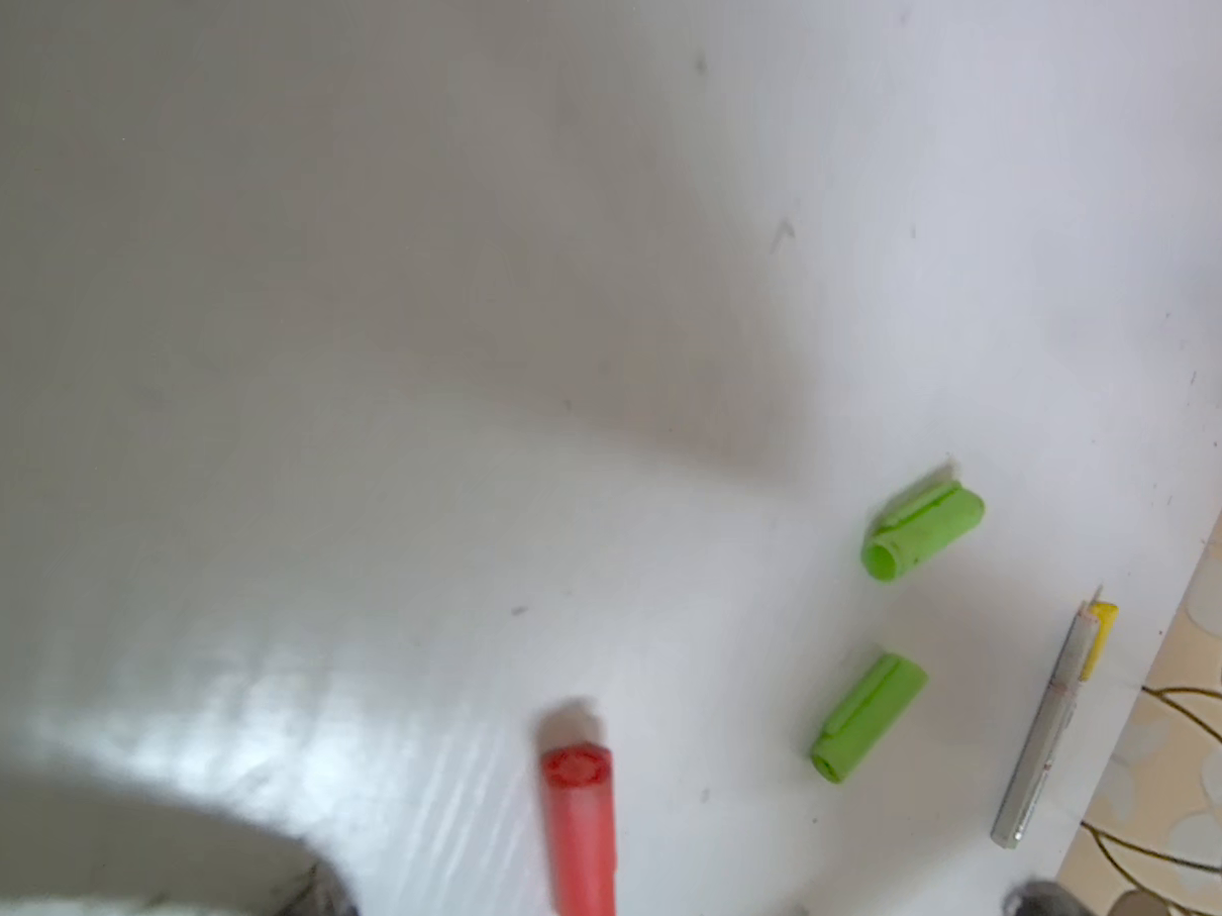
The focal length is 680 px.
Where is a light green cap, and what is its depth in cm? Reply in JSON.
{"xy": [867, 711], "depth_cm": 18.4}
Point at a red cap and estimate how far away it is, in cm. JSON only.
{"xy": [578, 771], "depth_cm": 11.2}
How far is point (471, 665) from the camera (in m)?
0.097
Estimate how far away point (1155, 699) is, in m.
0.642
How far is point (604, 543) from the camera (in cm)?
10.7
